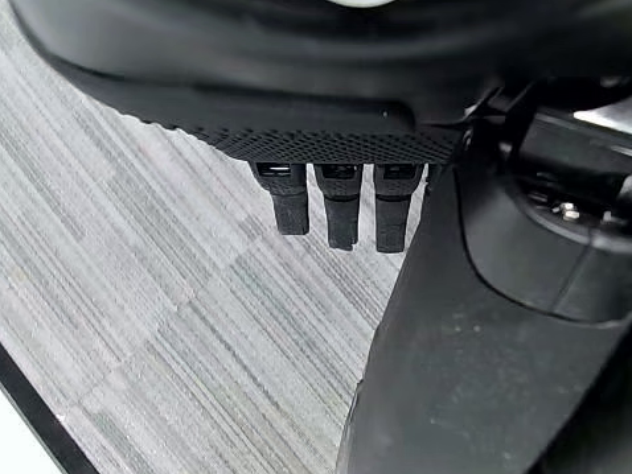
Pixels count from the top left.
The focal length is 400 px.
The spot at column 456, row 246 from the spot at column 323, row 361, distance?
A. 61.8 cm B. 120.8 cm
A.
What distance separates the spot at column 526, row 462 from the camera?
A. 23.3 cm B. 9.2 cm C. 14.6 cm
B.
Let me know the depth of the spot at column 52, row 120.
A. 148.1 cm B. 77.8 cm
B.
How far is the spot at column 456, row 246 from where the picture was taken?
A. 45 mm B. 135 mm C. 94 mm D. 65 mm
D.
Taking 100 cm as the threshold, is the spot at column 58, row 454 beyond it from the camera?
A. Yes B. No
B.
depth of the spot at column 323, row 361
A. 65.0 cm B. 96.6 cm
A.
